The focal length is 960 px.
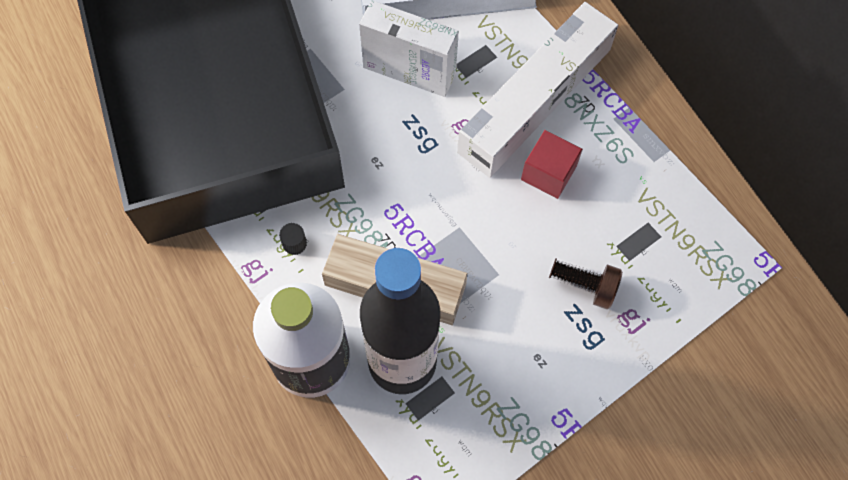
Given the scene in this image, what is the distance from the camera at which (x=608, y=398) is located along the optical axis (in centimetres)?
82.8

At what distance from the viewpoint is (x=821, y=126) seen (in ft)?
3.712

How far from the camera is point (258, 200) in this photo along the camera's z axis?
34.17 inches

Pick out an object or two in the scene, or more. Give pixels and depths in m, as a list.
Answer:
- bottle (400, 324): 0.675 m
- cube (551, 164): 0.867 m

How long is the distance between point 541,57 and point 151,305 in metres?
0.423

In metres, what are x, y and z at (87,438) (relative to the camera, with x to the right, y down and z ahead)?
(-0.284, 0.168, 0.813)

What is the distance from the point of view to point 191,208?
0.841 m

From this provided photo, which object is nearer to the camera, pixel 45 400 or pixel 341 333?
pixel 341 333

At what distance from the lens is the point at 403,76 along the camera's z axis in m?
0.932

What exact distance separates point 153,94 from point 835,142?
765mm

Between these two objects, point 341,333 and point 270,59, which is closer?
point 341,333

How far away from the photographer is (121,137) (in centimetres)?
88.0

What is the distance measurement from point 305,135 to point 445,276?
0.204 m

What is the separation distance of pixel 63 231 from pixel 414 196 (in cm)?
32.4

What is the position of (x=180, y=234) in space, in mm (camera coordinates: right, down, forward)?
(-223, -5, 881)

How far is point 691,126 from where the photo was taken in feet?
3.049

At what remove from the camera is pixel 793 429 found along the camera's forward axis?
821mm

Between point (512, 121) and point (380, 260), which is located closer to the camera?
point (380, 260)
